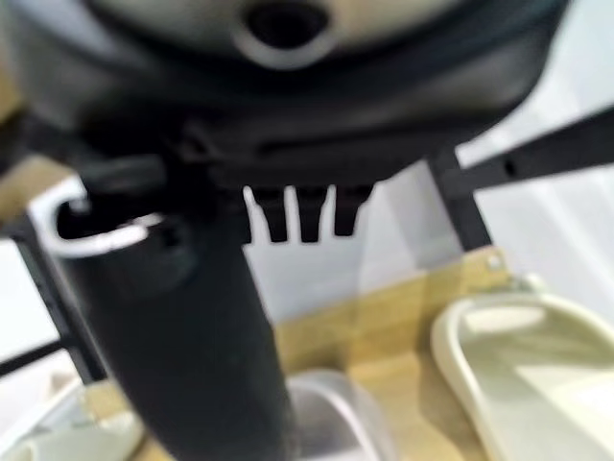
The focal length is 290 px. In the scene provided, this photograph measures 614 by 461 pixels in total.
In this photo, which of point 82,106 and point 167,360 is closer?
point 82,106

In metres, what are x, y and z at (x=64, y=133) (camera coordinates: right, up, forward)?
(-0.044, 0.019, 0.053)

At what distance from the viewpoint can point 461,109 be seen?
0.162ft

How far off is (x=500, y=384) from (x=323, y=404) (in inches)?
4.89

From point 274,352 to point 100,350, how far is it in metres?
0.047

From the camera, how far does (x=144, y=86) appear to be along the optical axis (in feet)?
0.143

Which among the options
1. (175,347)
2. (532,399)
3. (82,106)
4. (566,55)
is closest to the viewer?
(82,106)

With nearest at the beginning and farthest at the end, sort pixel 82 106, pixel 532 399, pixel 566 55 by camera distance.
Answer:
pixel 82 106 < pixel 532 399 < pixel 566 55

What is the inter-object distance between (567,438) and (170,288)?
8.81 inches

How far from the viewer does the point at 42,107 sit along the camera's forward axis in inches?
1.92

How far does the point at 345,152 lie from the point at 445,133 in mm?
19

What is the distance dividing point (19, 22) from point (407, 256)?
0.328m

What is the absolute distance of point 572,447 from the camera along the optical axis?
156 millimetres

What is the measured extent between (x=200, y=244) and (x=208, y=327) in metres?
0.021

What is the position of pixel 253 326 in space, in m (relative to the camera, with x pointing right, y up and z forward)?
(-0.015, -0.024, 0.080)

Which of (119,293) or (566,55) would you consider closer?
(119,293)

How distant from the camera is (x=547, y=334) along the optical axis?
211mm

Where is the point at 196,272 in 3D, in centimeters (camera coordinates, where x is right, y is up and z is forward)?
(-2.5, -0.7, 6.5)

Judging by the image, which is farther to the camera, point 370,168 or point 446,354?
point 446,354

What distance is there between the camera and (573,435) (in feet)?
0.521

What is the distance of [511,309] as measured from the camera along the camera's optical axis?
0.218 m

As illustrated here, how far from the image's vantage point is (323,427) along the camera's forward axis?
0.223m

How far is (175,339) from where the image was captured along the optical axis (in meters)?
0.067
